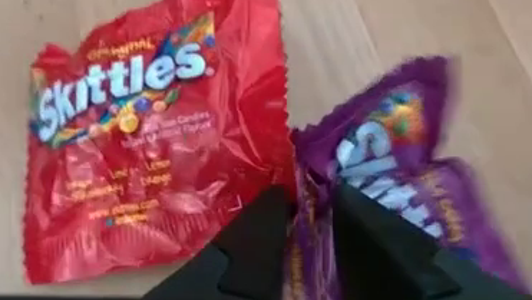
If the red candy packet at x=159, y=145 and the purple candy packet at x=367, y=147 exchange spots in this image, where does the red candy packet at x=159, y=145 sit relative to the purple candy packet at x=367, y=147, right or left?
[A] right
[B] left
A
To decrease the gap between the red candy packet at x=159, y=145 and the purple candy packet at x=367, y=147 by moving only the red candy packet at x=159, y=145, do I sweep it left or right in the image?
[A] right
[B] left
A
